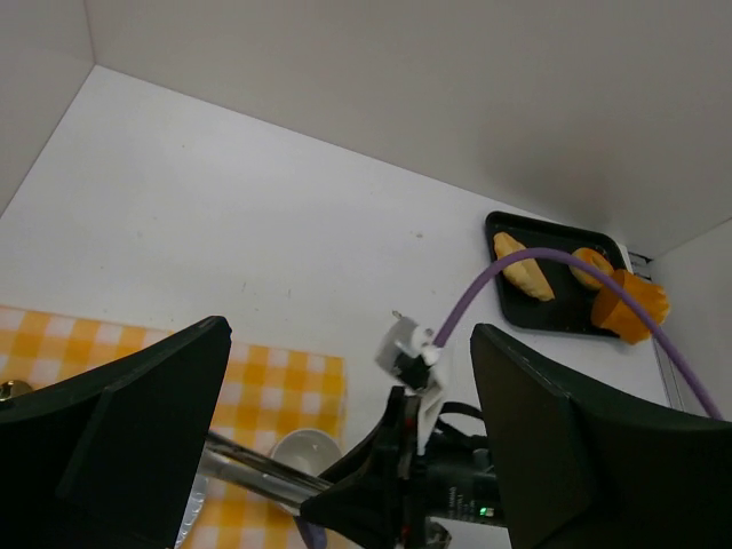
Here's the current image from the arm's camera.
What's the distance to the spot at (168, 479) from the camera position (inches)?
Somewhere near 4.1 inches.
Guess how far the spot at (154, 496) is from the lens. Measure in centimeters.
Around 9.8 centimeters.
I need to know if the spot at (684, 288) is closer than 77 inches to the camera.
Yes.
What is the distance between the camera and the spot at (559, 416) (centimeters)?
It's roughly 8.3 centimeters from the lens.
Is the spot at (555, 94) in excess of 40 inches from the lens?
No.
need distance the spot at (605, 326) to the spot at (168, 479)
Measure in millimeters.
Just about 839 millimeters.
